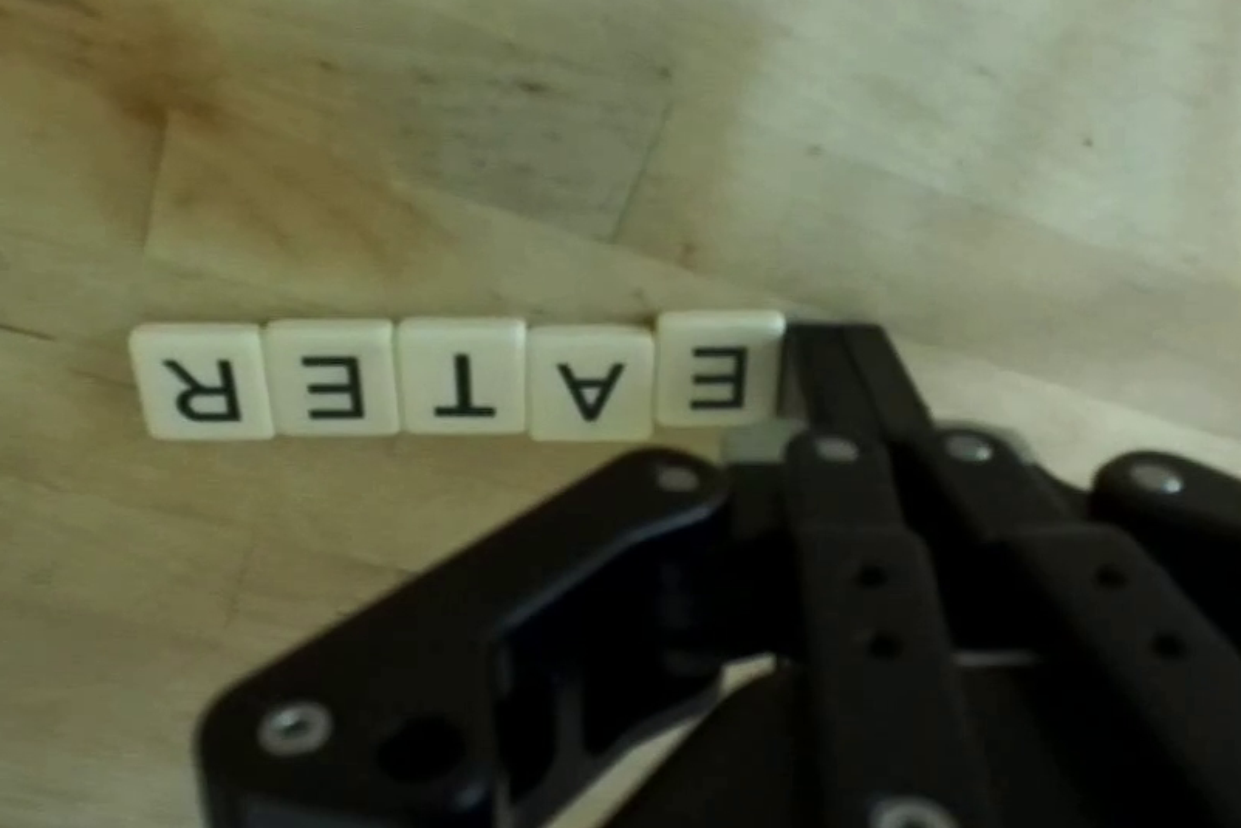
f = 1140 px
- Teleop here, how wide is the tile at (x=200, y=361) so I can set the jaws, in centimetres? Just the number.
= 1.8
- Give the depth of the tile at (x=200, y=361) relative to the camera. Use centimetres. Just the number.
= 16.3
